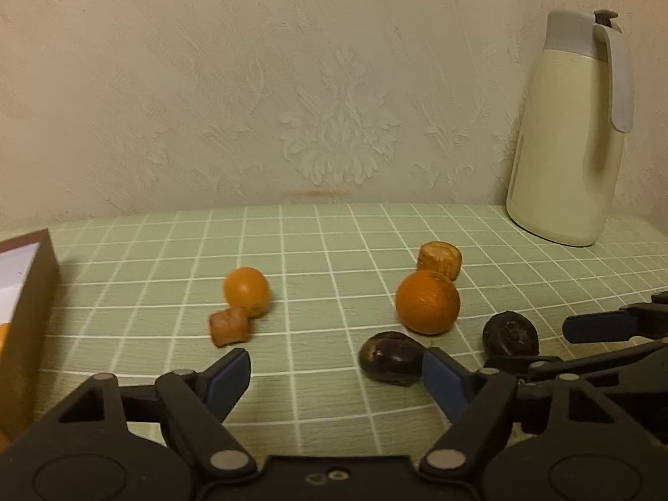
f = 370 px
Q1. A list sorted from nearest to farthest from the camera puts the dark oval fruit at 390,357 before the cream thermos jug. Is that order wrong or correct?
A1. correct

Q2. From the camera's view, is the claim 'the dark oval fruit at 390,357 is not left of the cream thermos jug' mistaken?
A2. yes

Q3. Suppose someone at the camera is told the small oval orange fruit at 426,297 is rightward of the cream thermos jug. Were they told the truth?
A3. no

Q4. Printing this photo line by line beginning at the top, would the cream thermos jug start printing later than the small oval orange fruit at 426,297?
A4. no

